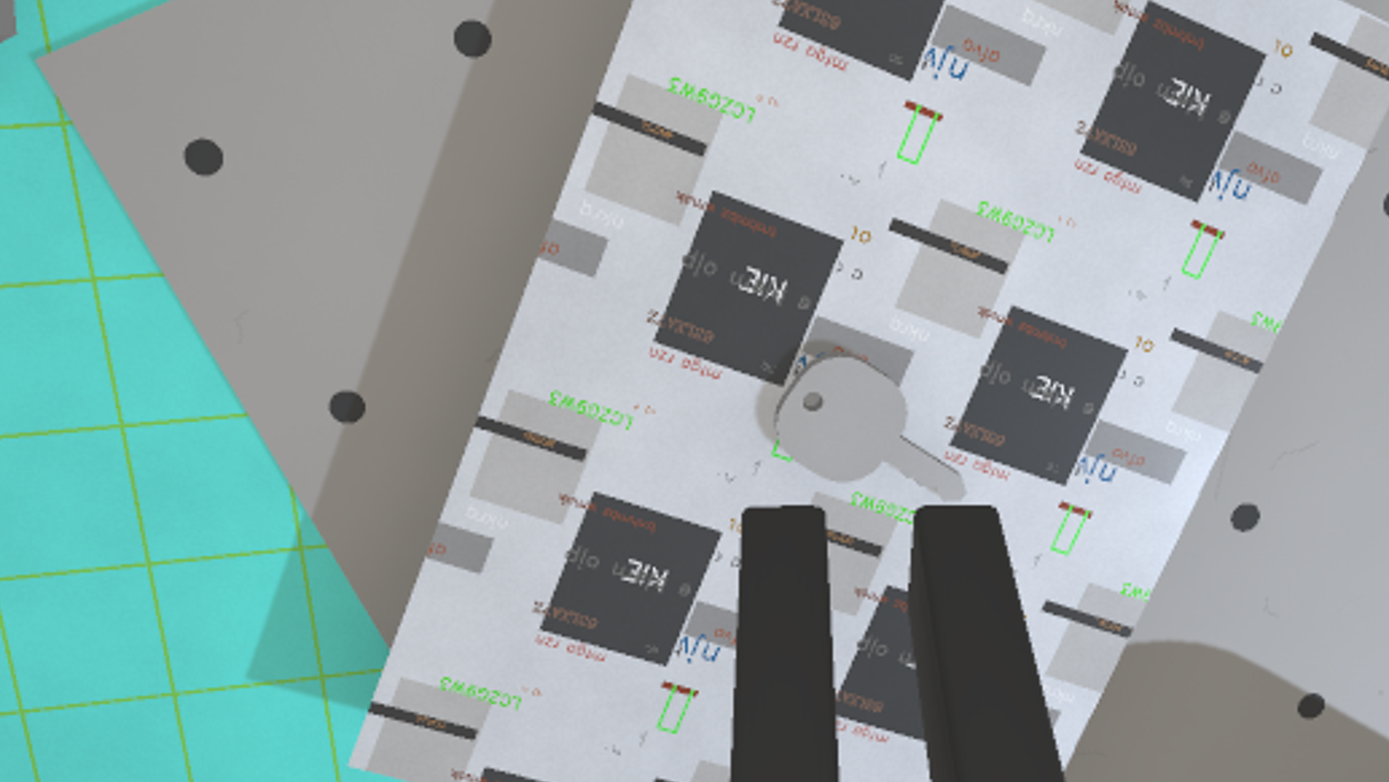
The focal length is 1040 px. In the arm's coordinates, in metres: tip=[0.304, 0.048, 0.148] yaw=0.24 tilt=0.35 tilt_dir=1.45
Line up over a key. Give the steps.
Key: pixel (855, 425)
Going straight down, the gripper lands at: (786, 363)
Offset right in the image ≈ 0.013 m
Offset up in the image ≈ -0.013 m
Image right, in the arm's axes = (cos(yaw), sin(yaw)) = (cos(0.24), sin(0.24)) = (0.971, 0.238)
Image up, in the arm's axes = (-sin(yaw), cos(yaw)) = (-0.238, 0.971)
Move = offset right × image right + offset up × image up = 0.013 × (0.971, 0.238) + (-0.013) × (-0.238, 0.971) = (0.016, -0.010) m
Goal = tip + move = (0.304, 0.048) + (0.016, -0.010) = (0.320, 0.038) m
Distance to move = √(0.016² + (-0.010)²) = 0.019 m
Lined up before the move (within 0.02 m)? 0.019 < 0.02, so yes
